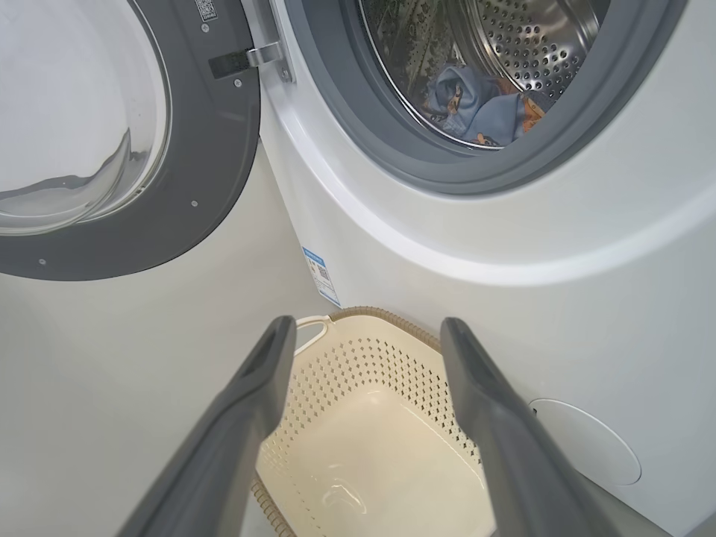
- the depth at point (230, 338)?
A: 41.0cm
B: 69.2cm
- B
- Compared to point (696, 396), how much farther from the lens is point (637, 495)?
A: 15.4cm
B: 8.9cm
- B
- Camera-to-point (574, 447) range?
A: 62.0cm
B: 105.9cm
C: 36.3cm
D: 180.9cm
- C
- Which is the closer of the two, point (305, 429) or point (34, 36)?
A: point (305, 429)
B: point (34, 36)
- B
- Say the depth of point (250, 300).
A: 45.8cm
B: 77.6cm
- B
